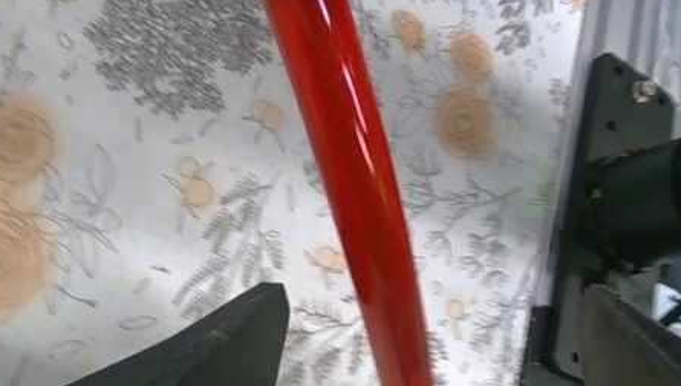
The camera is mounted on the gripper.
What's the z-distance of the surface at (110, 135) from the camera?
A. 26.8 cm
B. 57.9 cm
A.
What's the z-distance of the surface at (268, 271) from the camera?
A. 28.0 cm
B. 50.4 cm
A.
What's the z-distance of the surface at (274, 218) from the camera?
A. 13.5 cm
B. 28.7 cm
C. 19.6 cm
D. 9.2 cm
B.
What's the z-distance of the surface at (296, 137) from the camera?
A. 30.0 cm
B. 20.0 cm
A.
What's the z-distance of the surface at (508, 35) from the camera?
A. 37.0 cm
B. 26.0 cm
A.
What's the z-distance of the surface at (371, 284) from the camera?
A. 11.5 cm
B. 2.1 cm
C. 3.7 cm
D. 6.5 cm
A.
